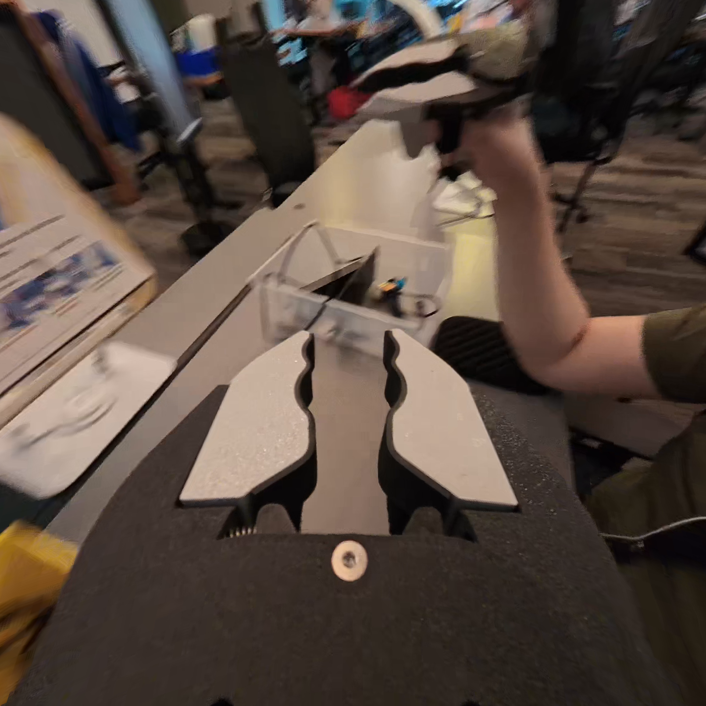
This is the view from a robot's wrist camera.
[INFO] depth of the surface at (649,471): 14.4 in
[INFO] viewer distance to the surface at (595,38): 9.2 in
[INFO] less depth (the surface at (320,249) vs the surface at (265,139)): the surface at (320,249)
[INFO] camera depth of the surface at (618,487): 15.7 in
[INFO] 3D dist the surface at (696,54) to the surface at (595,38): 203.1 in
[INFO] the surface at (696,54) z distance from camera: 119.0 in
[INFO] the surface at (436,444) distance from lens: 2.9 in
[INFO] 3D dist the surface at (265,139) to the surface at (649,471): 58.9 in
